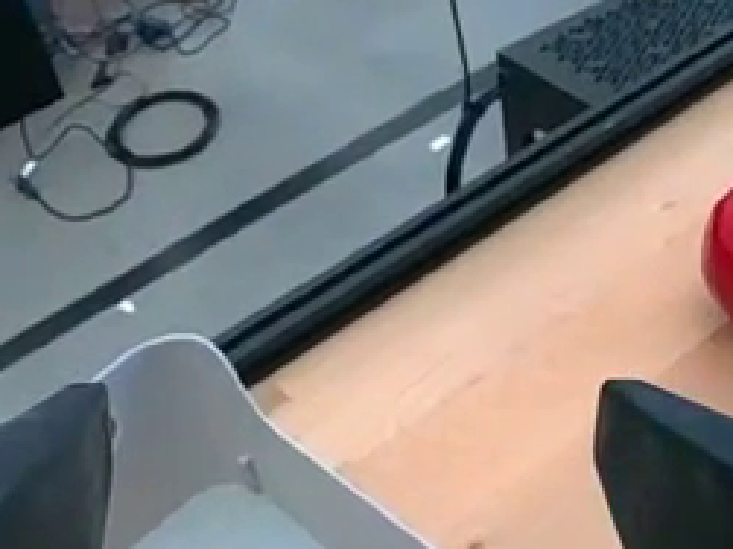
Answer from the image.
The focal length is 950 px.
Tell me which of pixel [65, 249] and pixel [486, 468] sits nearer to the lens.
Pixel [486, 468] is in front.
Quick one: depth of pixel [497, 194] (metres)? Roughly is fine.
It's 0.5 m away.
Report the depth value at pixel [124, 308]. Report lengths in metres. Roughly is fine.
1.7 m from the camera.
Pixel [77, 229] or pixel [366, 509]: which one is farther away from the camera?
Pixel [77, 229] is further away.
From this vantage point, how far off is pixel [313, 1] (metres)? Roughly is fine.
The camera is 2.5 m from pixel [313, 1].
